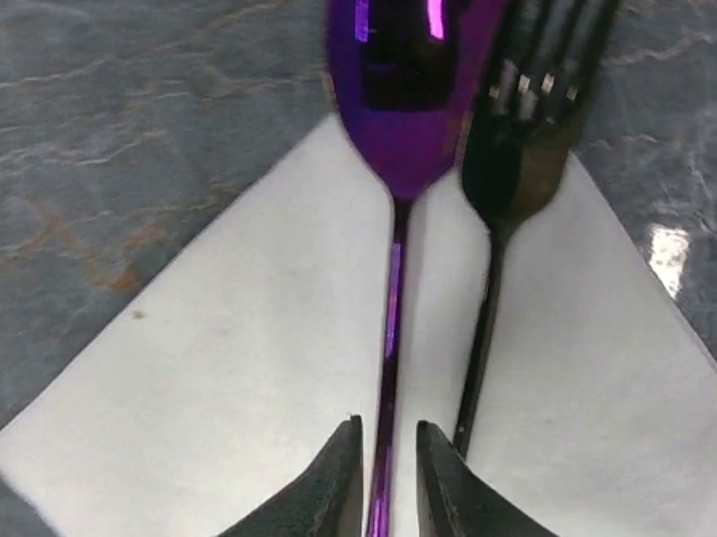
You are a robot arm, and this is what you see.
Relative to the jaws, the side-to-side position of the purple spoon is 0.005 m to the right.
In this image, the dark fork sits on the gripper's right.
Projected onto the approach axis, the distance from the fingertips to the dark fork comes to 0.046 m.
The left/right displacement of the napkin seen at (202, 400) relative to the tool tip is 0.055 m to the left.
